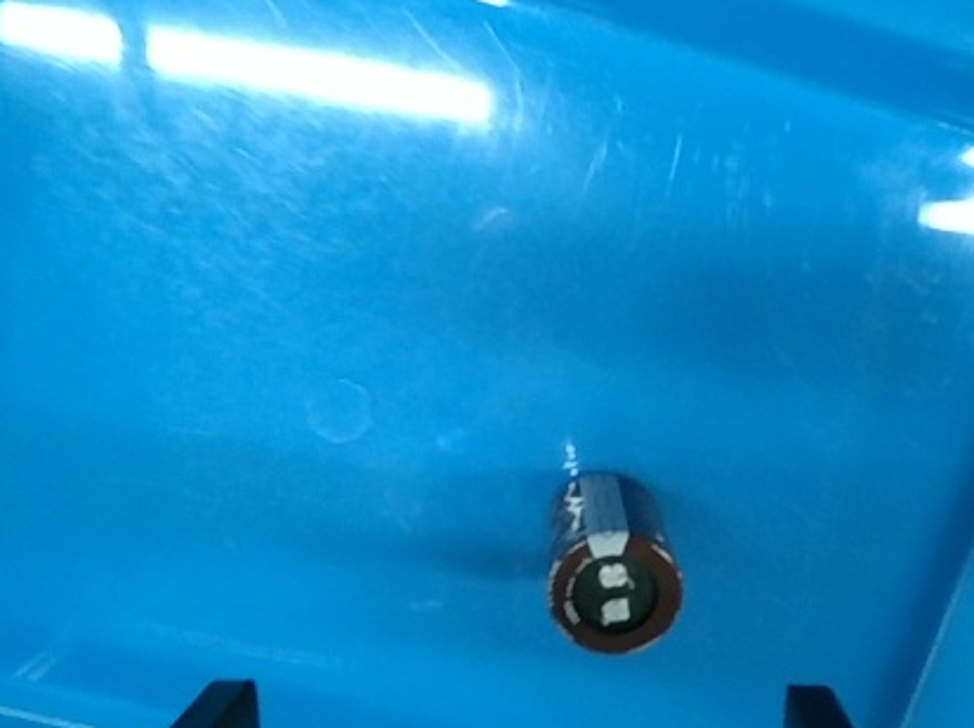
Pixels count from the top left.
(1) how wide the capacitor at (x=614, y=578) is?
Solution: 26 millimetres
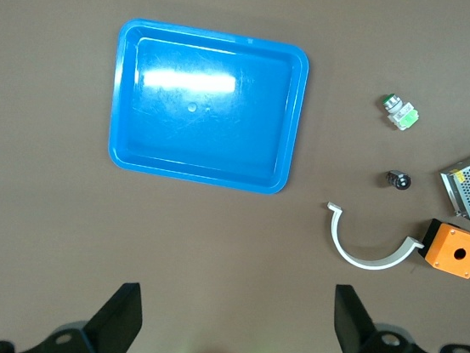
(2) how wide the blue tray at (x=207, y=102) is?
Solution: 332 millimetres
